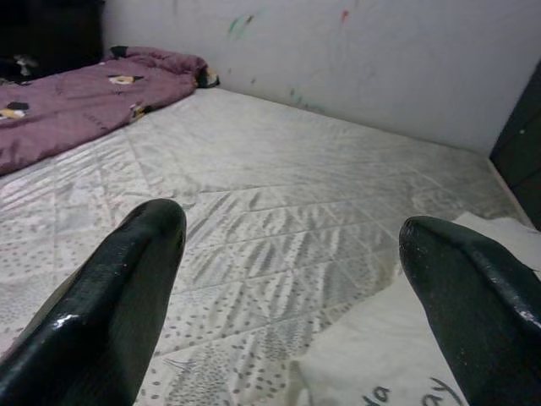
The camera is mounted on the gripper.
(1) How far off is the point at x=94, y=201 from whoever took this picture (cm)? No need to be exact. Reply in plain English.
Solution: The range from the camera to the point at x=94, y=201 is 73 centimetres.
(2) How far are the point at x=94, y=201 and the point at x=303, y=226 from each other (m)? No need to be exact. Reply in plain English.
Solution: Straight-line distance, the point at x=94, y=201 to the point at x=303, y=226: 0.45 metres.
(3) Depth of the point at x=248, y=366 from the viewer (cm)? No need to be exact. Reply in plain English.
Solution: From where the picture was taken, the point at x=248, y=366 is about 47 centimetres away.
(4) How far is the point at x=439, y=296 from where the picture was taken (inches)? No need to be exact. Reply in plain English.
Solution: The depth of the point at x=439, y=296 is 3 inches.
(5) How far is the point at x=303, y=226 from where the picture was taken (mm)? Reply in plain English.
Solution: In this image, the depth of the point at x=303, y=226 is roughly 770 millimetres.
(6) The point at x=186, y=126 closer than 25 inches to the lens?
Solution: no
